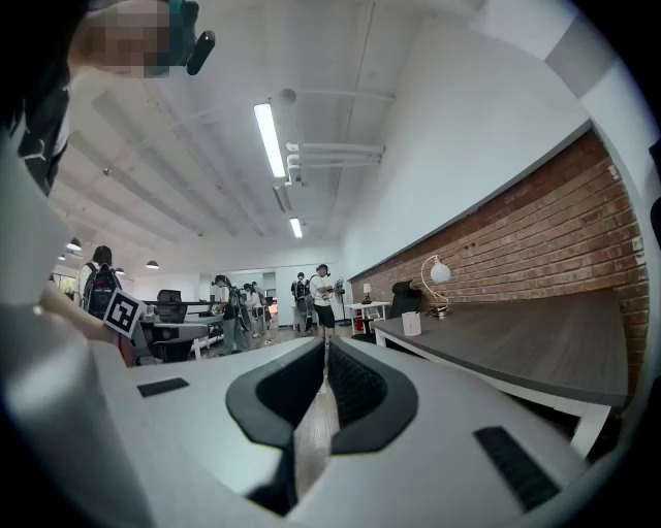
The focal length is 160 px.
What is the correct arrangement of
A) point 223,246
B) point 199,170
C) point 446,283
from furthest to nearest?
point 223,246 > point 199,170 > point 446,283

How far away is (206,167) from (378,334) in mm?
3625

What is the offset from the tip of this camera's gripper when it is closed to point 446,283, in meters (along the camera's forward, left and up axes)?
(1.174, -1.110, -0.162)

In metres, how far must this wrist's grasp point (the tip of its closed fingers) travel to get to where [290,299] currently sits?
5.404

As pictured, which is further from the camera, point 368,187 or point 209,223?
point 209,223

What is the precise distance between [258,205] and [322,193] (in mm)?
1821

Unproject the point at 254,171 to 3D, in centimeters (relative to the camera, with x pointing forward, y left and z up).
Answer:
(270.6, 152.3, 178.3)

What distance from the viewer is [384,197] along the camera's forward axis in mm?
2095

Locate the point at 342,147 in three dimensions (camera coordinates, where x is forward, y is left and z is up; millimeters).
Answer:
(1783, -153, 1475)

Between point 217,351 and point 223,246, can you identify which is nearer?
point 217,351

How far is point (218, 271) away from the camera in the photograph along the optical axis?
525.3cm

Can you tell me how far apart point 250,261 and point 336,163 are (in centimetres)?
479.0

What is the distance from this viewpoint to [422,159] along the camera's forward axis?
1.206 m

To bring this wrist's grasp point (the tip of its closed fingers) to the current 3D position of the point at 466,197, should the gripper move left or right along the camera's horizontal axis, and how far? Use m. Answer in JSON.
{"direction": "right", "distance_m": 0.966}

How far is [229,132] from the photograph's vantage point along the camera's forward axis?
1781mm

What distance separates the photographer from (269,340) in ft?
10.967

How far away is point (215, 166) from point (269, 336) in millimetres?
4144

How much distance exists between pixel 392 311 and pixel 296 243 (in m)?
4.512

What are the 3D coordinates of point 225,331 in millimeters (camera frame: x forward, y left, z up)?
(2327, 1860, -1263)

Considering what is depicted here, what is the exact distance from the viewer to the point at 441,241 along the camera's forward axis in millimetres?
1312

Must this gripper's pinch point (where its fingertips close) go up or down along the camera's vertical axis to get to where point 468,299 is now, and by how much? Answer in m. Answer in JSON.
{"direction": "down", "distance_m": 0.273}

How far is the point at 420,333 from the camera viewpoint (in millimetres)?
653

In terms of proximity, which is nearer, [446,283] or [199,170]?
[446,283]

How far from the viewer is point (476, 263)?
37.24 inches

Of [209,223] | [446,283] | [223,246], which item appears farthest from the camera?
[223,246]

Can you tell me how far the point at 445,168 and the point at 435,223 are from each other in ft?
1.549

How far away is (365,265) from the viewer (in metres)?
3.286
